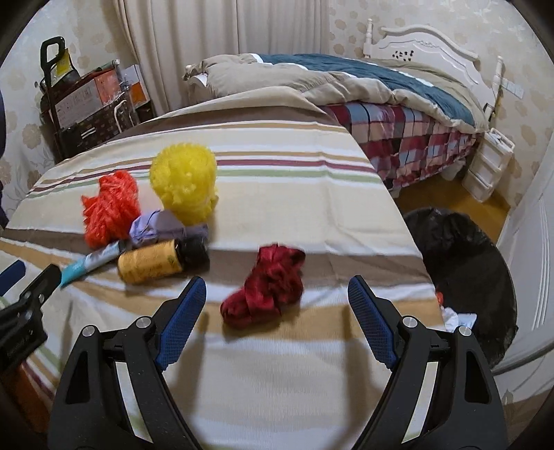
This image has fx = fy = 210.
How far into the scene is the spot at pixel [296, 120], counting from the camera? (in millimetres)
312 mm
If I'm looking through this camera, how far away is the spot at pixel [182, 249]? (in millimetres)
133 mm
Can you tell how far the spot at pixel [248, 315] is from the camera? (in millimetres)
110 mm
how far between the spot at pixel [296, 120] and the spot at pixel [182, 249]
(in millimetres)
272 mm
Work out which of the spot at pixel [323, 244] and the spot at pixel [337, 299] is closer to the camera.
the spot at pixel [337, 299]
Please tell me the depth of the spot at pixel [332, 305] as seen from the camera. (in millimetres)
125 mm
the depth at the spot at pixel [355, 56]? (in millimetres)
1824 mm
